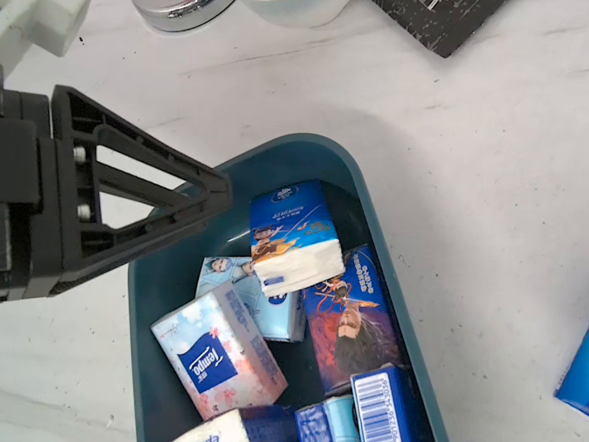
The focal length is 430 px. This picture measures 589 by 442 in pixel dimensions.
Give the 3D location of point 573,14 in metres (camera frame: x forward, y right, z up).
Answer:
(0.284, 0.202, 0.140)

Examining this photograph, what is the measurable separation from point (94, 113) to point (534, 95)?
266 mm

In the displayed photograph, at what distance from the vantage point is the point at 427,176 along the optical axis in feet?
0.98

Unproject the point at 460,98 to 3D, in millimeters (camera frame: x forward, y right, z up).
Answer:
(305, 124, 85)

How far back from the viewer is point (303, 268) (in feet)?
0.89

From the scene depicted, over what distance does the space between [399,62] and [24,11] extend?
24.2 centimetres

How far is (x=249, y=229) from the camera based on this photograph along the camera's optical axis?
1.112 feet

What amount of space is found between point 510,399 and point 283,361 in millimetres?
148

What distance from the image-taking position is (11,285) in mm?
172

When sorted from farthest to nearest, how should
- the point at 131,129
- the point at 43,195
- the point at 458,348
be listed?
the point at 458,348 → the point at 131,129 → the point at 43,195

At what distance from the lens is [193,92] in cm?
43.1

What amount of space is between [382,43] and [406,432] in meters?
0.28

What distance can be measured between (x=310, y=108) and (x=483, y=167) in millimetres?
152

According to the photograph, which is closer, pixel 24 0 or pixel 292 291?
pixel 24 0

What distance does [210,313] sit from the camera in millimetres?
269

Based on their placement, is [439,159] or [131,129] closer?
[131,129]

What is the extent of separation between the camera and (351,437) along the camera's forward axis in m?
0.22

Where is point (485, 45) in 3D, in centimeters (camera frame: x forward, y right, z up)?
(30.9, 14.6, 12.4)

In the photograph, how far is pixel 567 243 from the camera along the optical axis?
0.24m

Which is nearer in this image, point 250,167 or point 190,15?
point 250,167

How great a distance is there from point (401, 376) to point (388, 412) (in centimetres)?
1.8

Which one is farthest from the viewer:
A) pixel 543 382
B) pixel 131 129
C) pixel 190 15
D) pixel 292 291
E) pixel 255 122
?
pixel 190 15

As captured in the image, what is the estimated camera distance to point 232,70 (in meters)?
0.42
